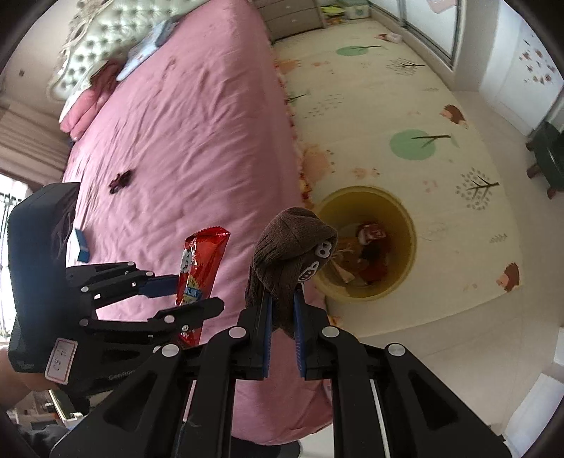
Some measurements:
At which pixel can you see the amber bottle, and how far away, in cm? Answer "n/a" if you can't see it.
n/a
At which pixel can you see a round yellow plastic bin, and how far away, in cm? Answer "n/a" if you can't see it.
(405, 226), 46 cm
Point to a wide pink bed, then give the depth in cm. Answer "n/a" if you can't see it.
(183, 148), 39 cm
